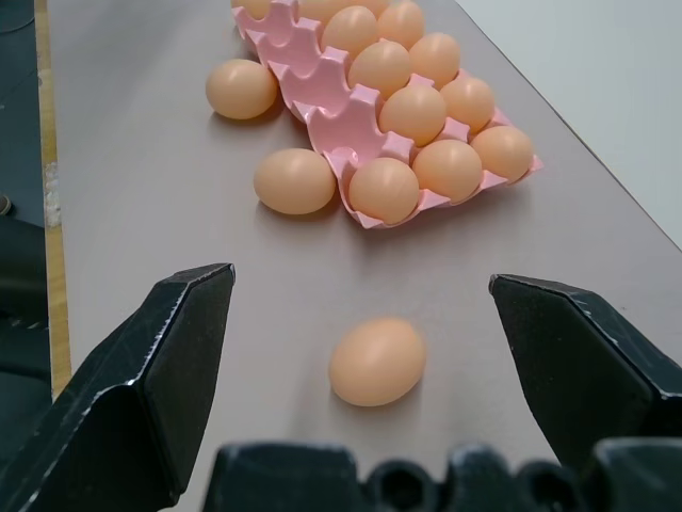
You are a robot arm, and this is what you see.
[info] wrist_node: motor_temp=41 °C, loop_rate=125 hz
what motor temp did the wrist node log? it logged a motor temp of 41 °c.
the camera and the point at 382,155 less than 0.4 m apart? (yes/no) yes
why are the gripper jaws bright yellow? they're black, not yellow
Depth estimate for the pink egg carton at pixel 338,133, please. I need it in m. 0.27
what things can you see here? eggs, a pink egg carton, a grey tabletop, black gripper jaws
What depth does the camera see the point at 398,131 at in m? 0.27
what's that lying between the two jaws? it's a single light brown egg.
